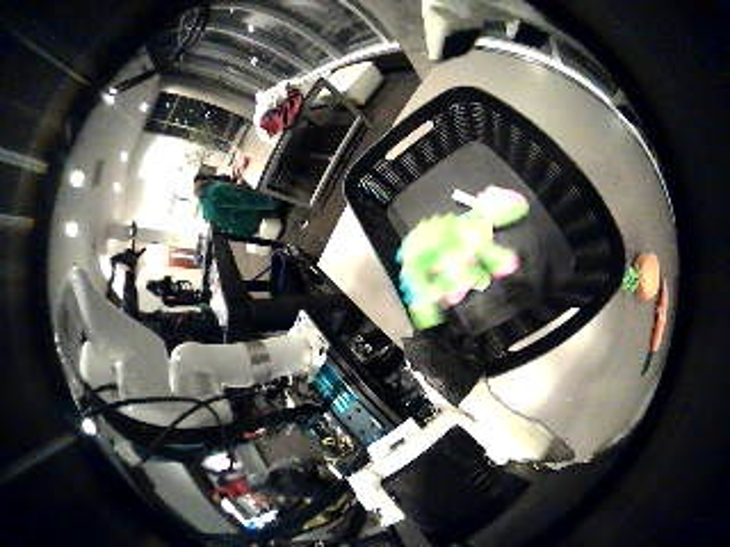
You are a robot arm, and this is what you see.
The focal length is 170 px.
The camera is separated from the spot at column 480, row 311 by 25.8 cm.
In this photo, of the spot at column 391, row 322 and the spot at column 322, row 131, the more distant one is the spot at column 322, row 131.
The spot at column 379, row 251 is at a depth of 24.6 cm.
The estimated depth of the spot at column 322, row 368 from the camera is 39.3 cm.
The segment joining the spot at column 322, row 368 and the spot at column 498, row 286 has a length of 42.5 cm.
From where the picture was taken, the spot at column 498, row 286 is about 24.3 cm away.
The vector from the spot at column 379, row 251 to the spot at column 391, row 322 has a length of 18.9 cm.
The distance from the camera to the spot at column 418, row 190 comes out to 34.0 cm.
